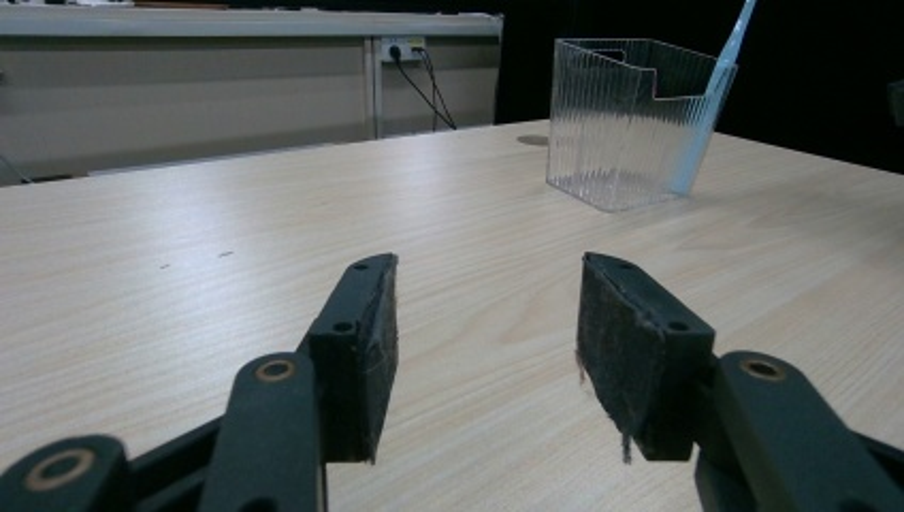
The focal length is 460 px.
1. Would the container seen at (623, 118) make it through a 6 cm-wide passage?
no
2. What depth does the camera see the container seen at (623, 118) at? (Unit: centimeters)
about 31.3 cm
